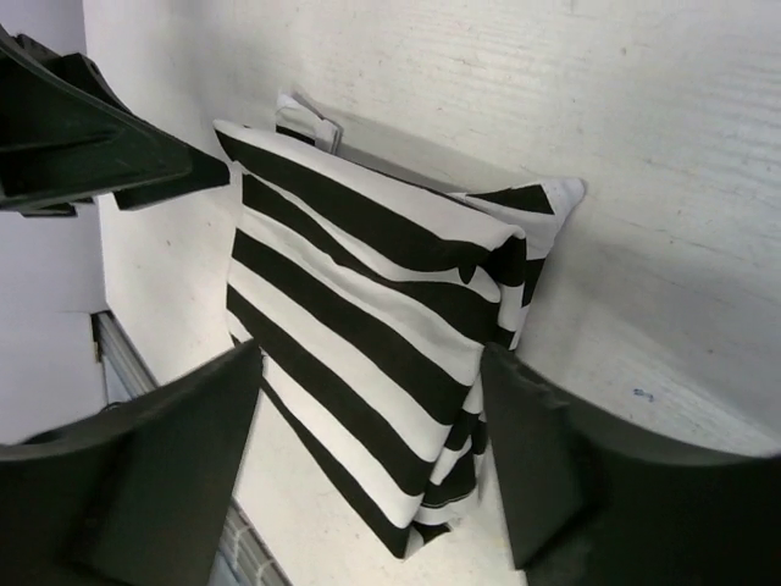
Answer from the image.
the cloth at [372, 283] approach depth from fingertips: 7.0 cm
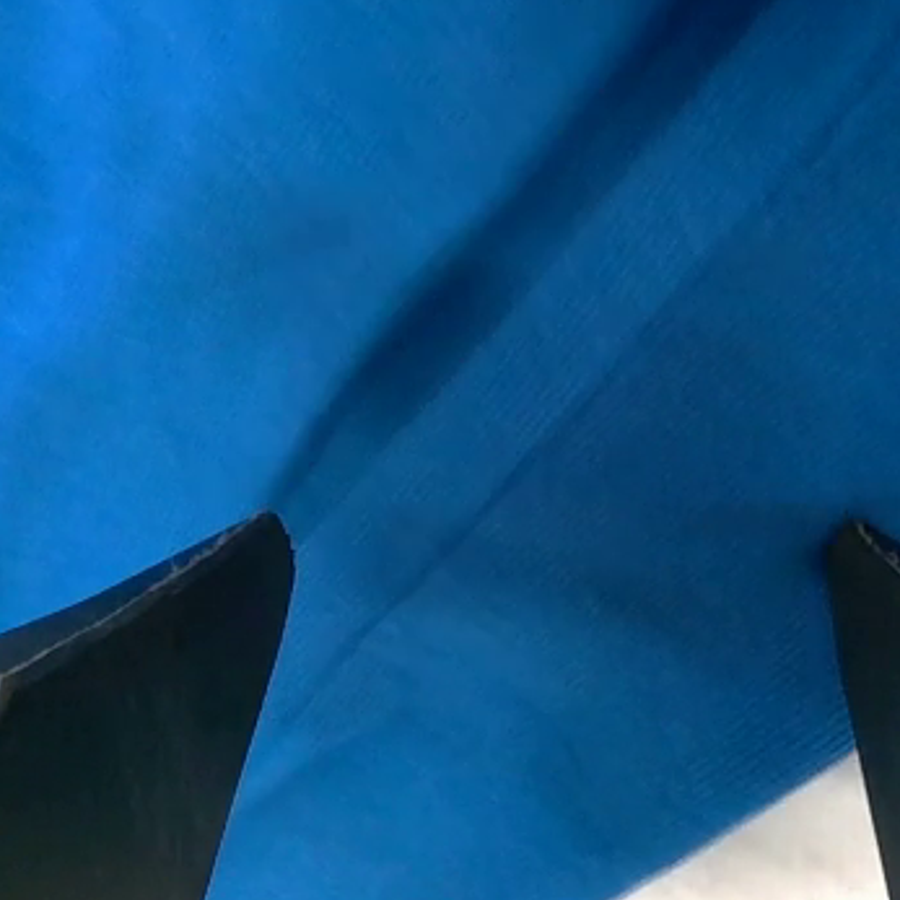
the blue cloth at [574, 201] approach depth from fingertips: 2.6 cm
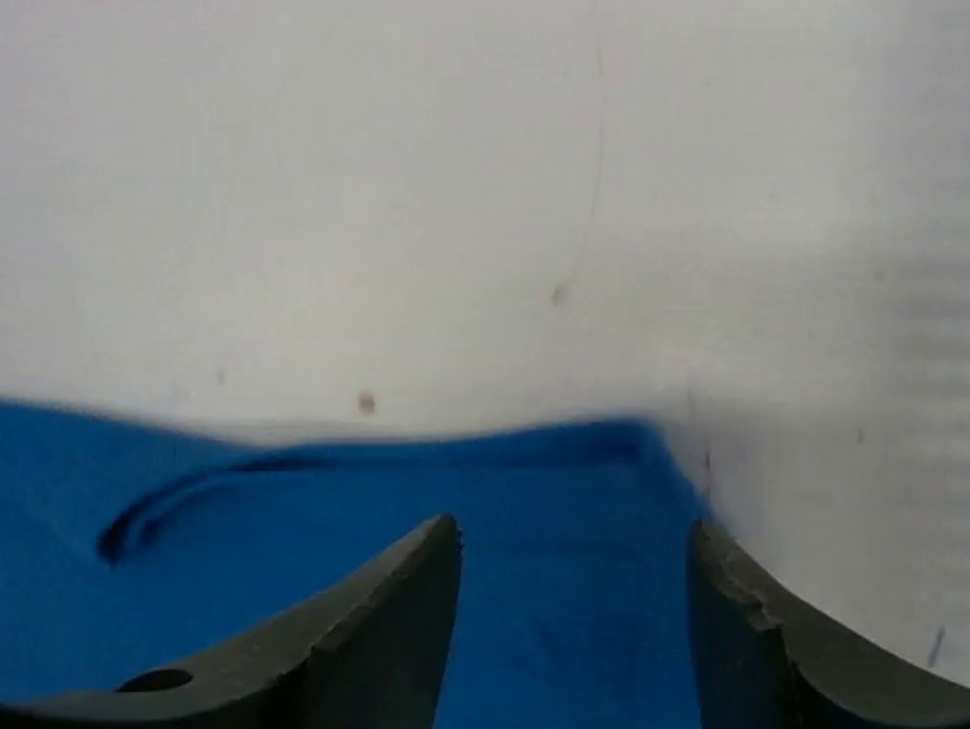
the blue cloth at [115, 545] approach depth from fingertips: 7.4 cm
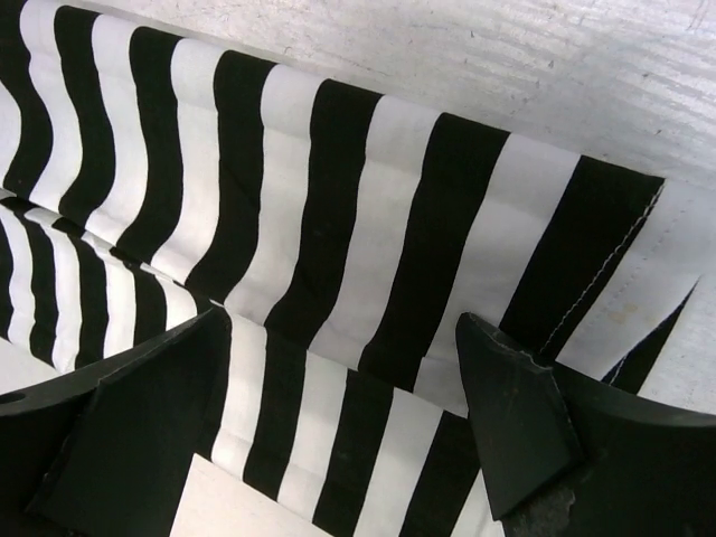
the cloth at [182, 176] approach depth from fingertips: 6.1 cm
